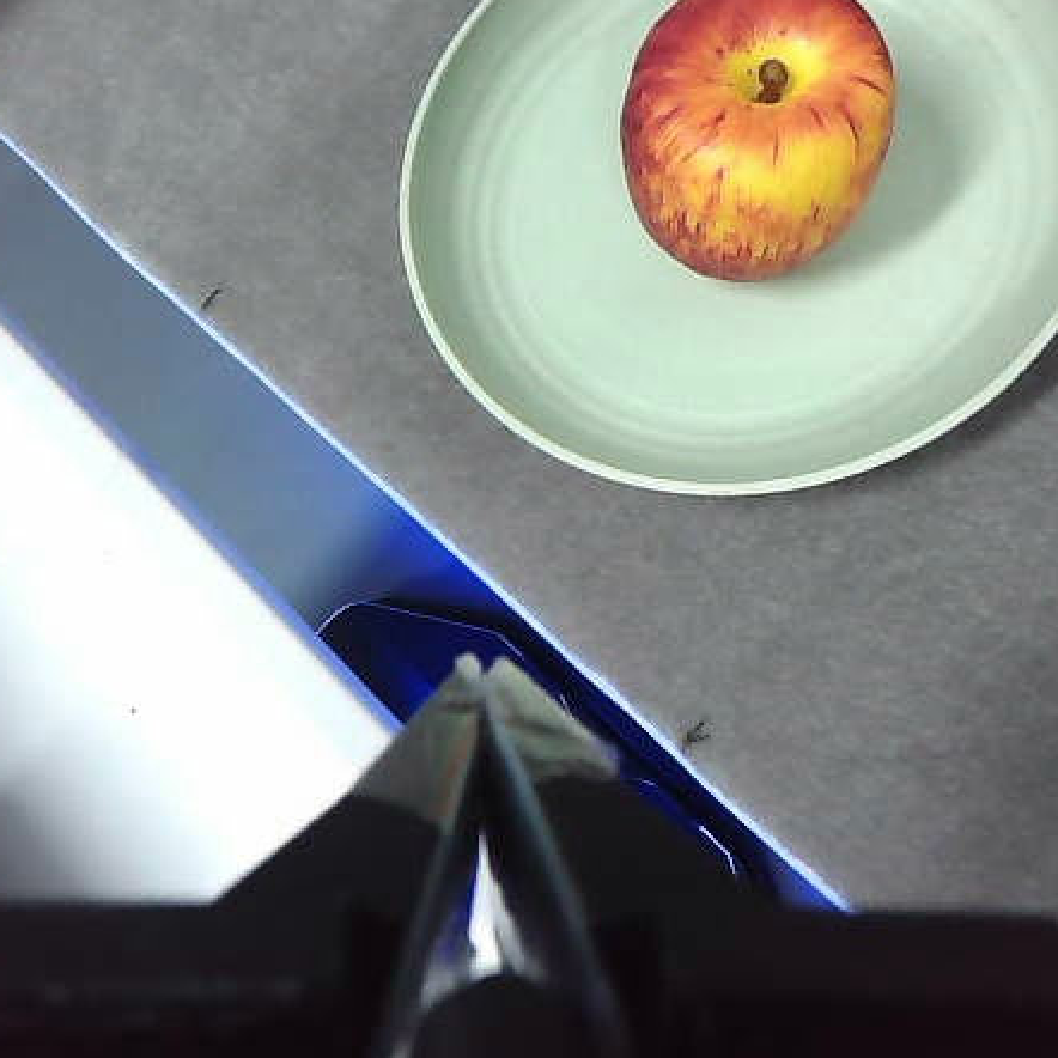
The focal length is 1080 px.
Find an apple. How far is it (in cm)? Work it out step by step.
Position in the image: (762, 94)
Edges: (630, 83), (880, 166)
Size in the image = √((880 - 630)² + (166 - 83)²) = 263 px
Real size ≈ 6.6 cm
Distance = focal length · real size / size in the image = 1080 · 6.6 / 263 = 27.1 cm
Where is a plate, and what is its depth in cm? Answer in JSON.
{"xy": [661, 377], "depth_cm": 32.2}
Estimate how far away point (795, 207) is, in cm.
26.8
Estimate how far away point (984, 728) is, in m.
0.28
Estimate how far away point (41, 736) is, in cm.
36.3
